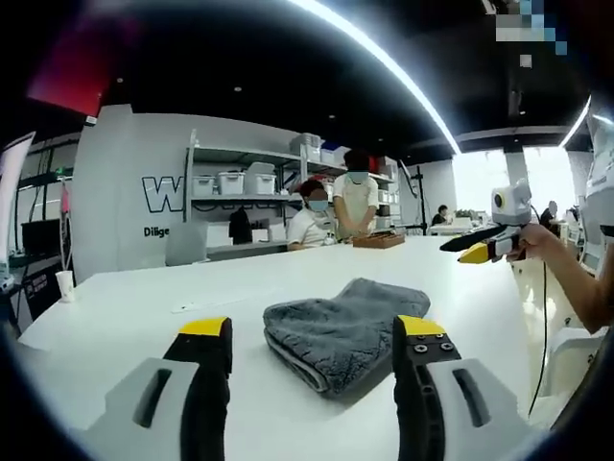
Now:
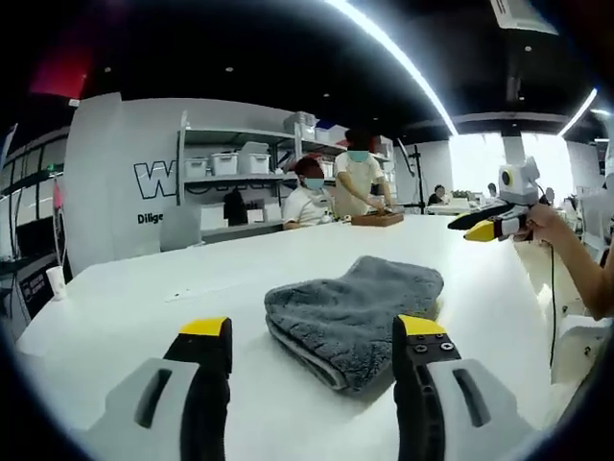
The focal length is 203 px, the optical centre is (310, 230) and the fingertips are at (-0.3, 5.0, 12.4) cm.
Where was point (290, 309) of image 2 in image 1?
[285, 323]
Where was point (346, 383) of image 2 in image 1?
[327, 385]
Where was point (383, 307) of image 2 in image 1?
[366, 323]
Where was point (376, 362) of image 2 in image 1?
[353, 369]
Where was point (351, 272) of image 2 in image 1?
[344, 293]
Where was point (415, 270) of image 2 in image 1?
[402, 291]
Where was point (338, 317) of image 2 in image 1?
[326, 331]
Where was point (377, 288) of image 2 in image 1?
[365, 307]
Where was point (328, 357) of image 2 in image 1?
[313, 363]
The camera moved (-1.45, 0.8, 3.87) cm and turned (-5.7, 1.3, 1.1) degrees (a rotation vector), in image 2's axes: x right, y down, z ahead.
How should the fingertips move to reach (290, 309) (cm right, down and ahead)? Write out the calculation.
Same point in image 1: (285, 323)
Lens distortion: small
Corrected for the turn = (285, 323) rotated by (5.7, -1.3, -1.1) degrees = (283, 300)
Shift in y = 300 − 309 = -9 px, too small to triangulate
Depth ≈ 23.4 cm
Right of the camera ≈ -2.4 cm
Down from the camera ≈ 9.6 cm
Offset = (right, down, depth) − fingertips = (-2.4, 9.6, 23.4) − (-0.3, 5.0, 12.4) = (-2.1, 4.6, 11.0) cm
Between the fingers? no
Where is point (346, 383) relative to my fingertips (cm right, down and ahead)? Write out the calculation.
Same point in image 1: (327, 385)
Lens distortion: too large to triangulate
Depth ≈ 13.3 cm
Right of the camera ≈ 3.1 cm
Down from the camera ≈ 12.9 cm
Offset = (right, down, depth) − fingertips = (3.1, 12.9, 13.3) − (-0.3, 5.0, 12.4) = (3.4, 7.9, 0.9) cm
Between the fingers? no
